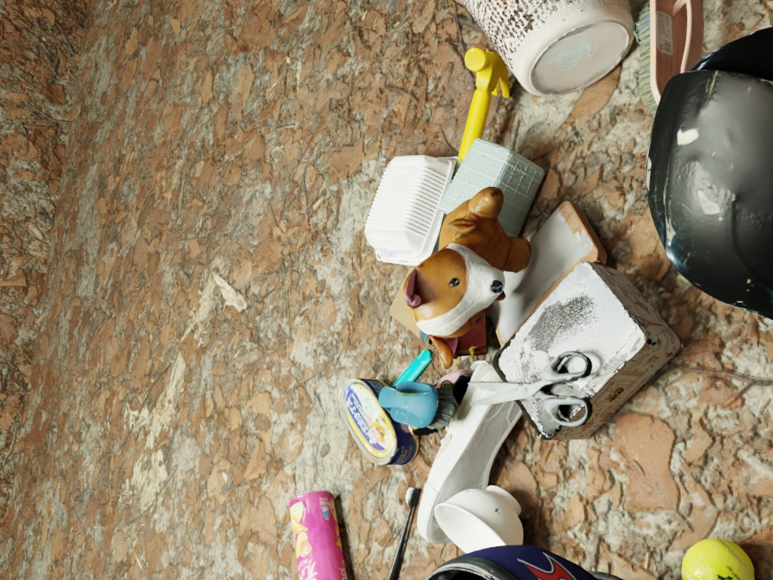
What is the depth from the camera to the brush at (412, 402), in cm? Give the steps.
Edge pixels: (378, 393), (454, 413)
Real size across the view ≈ 9.7 cm
Size in pixels = √((454 − 378)² + (413 − 393)²) = 79 px
Focal length ≈ 810 px
Distance = focal length × real size / size in pixels = 810 × 9.7 / 79 = 99.5 cm
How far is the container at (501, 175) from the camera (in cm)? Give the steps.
Edge pixels: (455, 172), (532, 205)
Real size across the view ≈ 11.2 cm
Size in pixels = √((532 − 455)² + (205 − 172)²) = 84 px
Distance = focal length × real size / size in pixels = 810 × 11.2 / 84 = 108.0 cm
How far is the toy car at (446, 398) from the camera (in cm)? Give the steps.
Edge pixels: (461, 369), (424, 435)
Real size across the view ≈ 10.2 cm
Size in pixels = √((461 − 424)² + (435 − 369)²) = 76 px
Distance = focal length × real size / size in pixels = 810 × 10.2 / 76 = 108.7 cm
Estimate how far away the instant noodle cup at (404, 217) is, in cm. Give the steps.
Edge pixels: (420, 154), (393, 264)
Real size across the view ≈ 16.9 cm
Size in pixels = √((420 − 393)² + (264 − 154)²) = 113 px
Distance = focal length × real size / size in pixels = 810 × 16.9 / 113 = 121.1 cm
